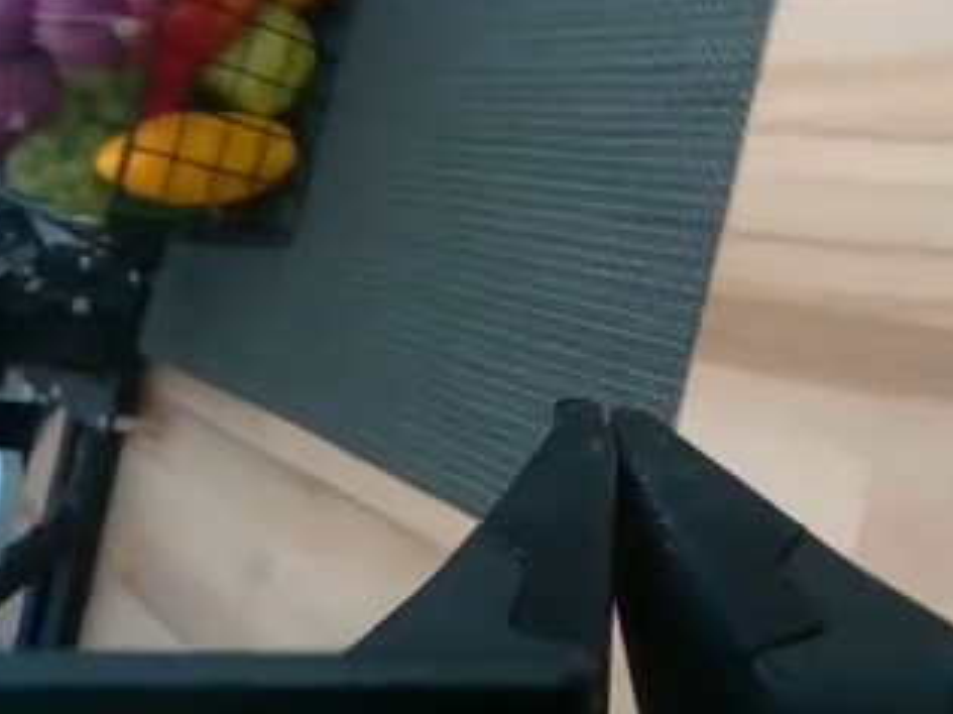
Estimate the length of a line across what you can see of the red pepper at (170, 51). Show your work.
Real size ≈ 5.0 cm
Opposite edges: (136, 55), (224, 45)
Size in pixels = sqrt((224 - 136)^2 + (55 - 45)^2) = 89 px
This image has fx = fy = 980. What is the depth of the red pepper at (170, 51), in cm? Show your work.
Depth = focal length * real size / size in pixels = 980 * 5.0 / 89 = 55.1 cm
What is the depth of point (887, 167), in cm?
33.9
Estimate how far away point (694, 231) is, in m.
0.394
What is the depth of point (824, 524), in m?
0.331
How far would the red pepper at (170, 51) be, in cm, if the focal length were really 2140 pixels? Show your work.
Depth = focal length * real size / size in pixels = 2140 * 5.0 / 89 = 120.2 cm
